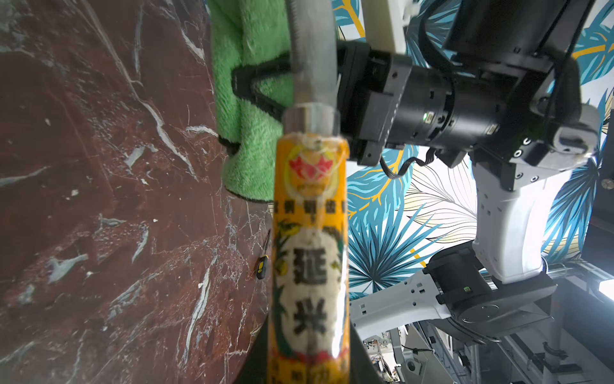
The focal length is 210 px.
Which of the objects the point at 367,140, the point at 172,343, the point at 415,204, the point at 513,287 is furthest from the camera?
the point at 415,204

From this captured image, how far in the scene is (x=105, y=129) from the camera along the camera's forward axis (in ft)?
0.658

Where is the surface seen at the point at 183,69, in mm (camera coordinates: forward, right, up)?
(348, -198, 185)

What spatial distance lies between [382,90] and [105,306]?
25.3 centimetres

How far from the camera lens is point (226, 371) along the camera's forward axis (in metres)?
0.299

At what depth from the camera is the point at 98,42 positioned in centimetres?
21.2

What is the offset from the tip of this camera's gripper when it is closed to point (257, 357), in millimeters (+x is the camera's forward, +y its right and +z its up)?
(-30, -15, 4)

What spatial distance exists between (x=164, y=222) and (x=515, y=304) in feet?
1.551

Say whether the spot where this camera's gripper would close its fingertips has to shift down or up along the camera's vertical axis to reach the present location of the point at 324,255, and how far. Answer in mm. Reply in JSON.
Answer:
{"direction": "up", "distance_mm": 36}

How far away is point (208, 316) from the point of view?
28.7 cm

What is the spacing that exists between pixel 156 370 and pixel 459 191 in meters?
0.771

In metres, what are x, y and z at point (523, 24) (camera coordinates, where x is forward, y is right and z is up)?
(0.138, 0.140, 0.101)

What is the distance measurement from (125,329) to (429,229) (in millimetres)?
759

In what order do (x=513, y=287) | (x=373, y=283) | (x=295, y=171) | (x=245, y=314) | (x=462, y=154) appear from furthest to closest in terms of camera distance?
1. (x=373, y=283)
2. (x=245, y=314)
3. (x=513, y=287)
4. (x=462, y=154)
5. (x=295, y=171)

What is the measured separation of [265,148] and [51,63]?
18.6 cm

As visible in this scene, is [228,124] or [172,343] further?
[172,343]

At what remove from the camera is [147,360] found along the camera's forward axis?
0.194 metres

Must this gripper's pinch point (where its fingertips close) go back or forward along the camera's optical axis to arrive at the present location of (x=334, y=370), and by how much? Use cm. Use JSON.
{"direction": "back", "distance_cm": 4.4}

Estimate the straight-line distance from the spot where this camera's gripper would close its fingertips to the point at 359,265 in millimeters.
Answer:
717

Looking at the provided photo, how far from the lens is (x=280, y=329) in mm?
52

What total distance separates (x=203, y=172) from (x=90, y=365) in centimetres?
23.8

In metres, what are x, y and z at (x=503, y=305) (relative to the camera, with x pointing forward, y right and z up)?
(0.297, 0.273, -0.147)

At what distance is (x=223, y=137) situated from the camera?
0.150m

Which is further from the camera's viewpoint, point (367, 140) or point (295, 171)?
point (367, 140)

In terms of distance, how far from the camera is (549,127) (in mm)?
146

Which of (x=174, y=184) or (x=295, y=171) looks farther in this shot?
(x=174, y=184)

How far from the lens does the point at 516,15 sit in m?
0.137
